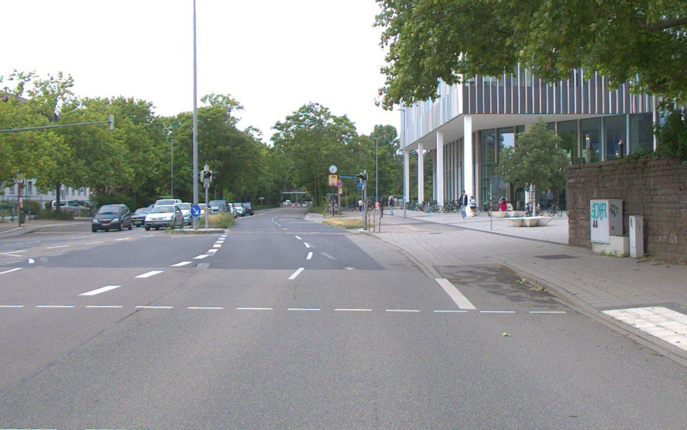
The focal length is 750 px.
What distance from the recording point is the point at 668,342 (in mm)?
8286

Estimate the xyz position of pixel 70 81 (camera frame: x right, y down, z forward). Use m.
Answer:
(-25.25, -11.86, 71.01)

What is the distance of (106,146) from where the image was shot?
68.8 metres

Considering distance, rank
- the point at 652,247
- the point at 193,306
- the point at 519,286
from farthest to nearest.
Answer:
the point at 652,247, the point at 519,286, the point at 193,306

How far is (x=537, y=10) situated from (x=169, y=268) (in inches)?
385

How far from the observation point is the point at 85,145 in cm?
6950

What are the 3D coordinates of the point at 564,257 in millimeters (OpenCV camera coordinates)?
(5487, 1012, 18477)

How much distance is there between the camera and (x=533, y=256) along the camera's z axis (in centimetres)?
1934

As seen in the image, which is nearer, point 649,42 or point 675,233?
point 675,233

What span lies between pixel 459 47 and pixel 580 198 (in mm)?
5931

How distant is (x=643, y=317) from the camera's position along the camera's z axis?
990cm

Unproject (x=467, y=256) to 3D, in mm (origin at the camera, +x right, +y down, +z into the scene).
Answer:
(3427, 1084, 20747)

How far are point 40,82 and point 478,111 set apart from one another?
3882 cm

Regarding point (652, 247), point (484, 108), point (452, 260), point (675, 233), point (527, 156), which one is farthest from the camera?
point (484, 108)

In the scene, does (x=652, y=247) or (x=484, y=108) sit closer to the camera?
(x=652, y=247)

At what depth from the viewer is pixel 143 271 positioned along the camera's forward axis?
16805 millimetres

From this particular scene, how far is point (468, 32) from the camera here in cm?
1700

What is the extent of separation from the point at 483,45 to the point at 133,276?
10472mm

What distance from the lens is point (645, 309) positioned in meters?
10.5

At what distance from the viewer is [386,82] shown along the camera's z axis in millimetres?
21289

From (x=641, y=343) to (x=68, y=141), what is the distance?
65103mm

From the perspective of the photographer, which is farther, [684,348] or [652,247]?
[652,247]

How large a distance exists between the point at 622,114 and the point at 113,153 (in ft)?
152
